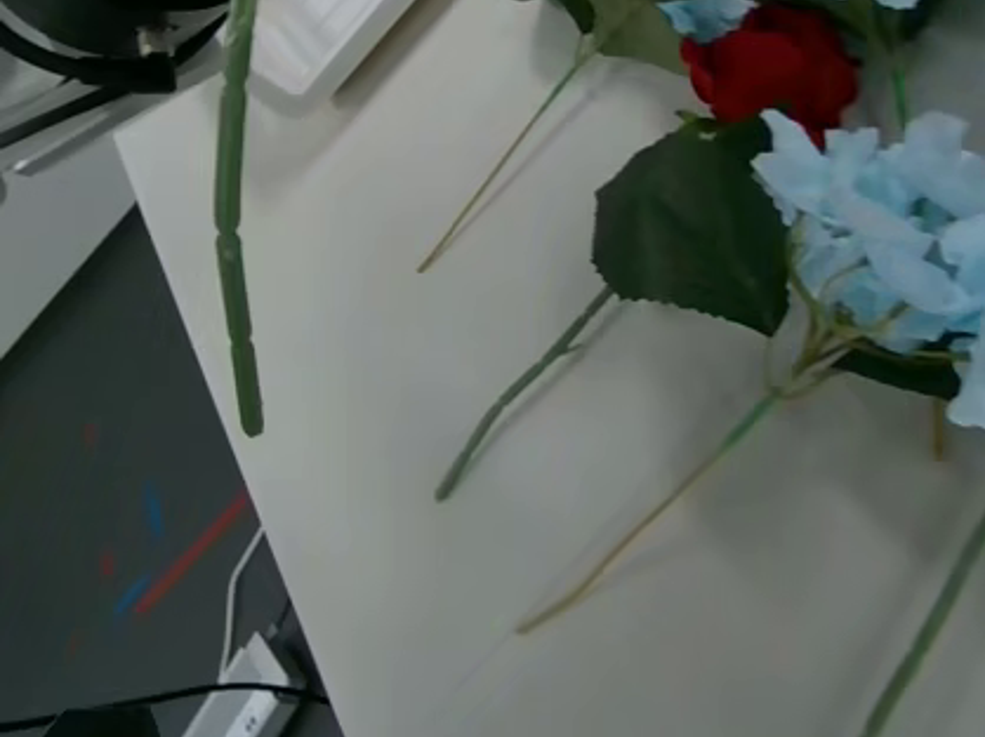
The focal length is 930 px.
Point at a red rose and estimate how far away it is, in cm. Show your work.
Pixel: (802, 67)
Edge pixels: (681, 46), (856, 86)
Span in pixels = sqrt((856 - 681)**2 + (86 - 46)**2) = 180 px
Real span ~ 8.3 cm
Depth = focal length * real span / span in pixels = 930 * 8.3 / 180 = 42.9 cm
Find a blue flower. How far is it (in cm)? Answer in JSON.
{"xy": [920, 238], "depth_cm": 30.1}
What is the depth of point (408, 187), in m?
0.638
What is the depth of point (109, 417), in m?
2.238
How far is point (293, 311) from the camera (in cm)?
65.3
